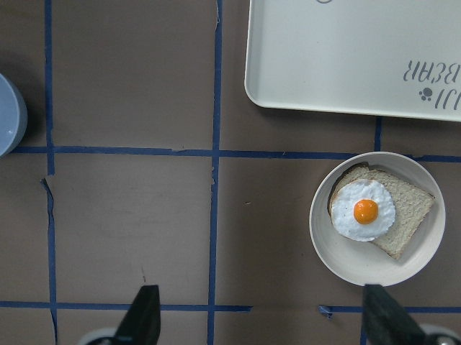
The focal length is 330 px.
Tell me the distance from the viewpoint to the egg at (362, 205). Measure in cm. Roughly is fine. Approximately 47 centimeters.
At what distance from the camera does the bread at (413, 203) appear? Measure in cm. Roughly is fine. About 49 centimeters from the camera.
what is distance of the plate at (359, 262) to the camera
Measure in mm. Roughly 509 millimeters from the viewpoint.
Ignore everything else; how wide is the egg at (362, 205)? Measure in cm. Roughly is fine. Around 9 centimeters, I'd say.
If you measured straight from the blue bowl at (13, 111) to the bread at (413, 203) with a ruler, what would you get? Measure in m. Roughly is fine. 0.58 meters or so.
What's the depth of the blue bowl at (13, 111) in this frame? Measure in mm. Estimated at 465 millimeters.
